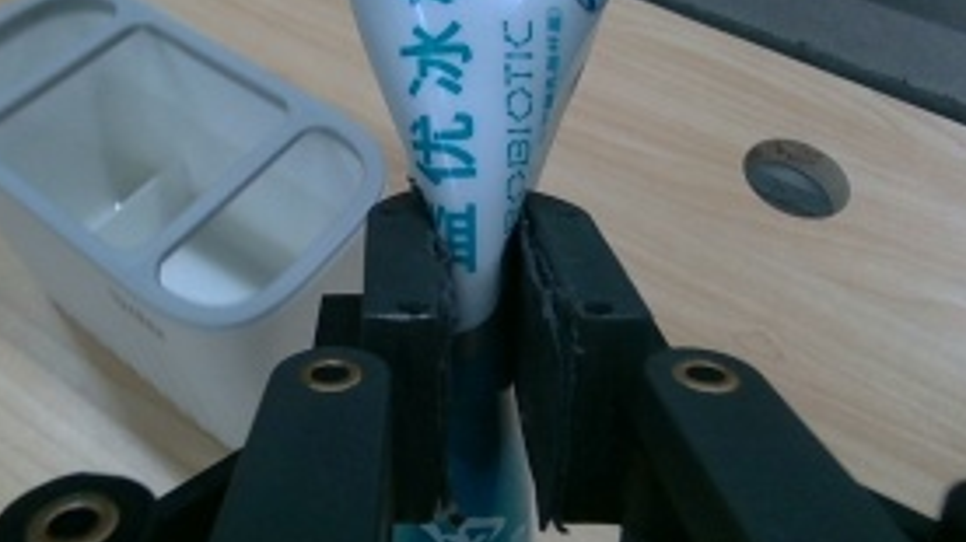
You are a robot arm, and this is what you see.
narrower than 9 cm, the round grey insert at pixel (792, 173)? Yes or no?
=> yes
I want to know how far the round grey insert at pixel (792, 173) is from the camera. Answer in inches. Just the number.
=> 14.5
